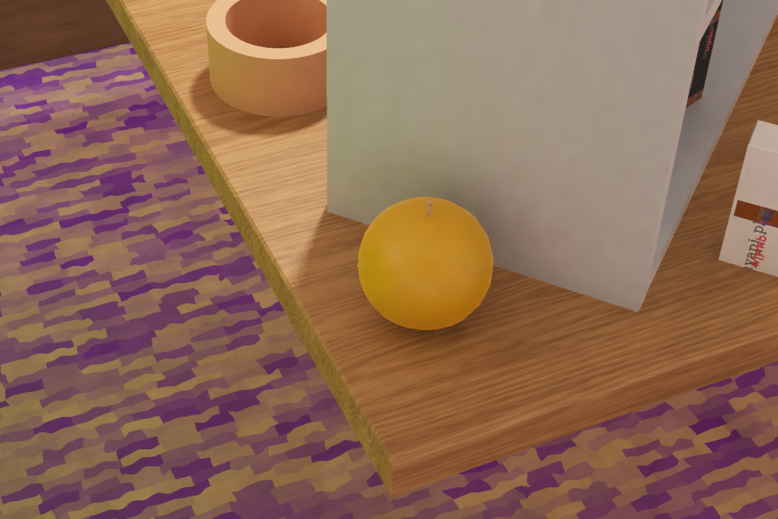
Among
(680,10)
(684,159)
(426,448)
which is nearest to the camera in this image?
(680,10)

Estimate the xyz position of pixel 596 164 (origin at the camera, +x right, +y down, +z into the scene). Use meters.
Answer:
(0.116, -0.053, 0.759)

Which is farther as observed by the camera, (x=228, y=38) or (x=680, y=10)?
(x=228, y=38)

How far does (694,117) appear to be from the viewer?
94.0 cm

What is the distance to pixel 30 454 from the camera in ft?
5.365

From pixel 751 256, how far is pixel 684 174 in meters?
0.082

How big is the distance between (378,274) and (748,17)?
443mm

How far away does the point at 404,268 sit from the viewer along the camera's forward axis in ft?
2.456

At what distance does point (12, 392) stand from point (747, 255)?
1129 millimetres

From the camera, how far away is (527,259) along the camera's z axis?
82.5cm

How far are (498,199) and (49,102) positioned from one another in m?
1.515

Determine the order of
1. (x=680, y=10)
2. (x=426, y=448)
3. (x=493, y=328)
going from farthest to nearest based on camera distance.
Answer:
(x=493, y=328) > (x=426, y=448) > (x=680, y=10)

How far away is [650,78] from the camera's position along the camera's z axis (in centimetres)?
70.9

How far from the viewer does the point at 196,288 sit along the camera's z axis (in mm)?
1861

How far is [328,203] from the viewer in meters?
0.869

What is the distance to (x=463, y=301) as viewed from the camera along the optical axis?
0.760 meters

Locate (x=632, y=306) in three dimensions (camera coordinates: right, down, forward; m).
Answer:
(0.146, 0.028, 0.812)

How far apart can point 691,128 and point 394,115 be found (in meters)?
0.242

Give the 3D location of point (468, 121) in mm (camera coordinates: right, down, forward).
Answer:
(46, -80, 779)

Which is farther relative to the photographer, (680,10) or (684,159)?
(684,159)

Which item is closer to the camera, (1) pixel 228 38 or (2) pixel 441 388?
(2) pixel 441 388

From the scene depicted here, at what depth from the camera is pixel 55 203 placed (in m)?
1.988

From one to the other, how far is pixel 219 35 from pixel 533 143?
0.277m
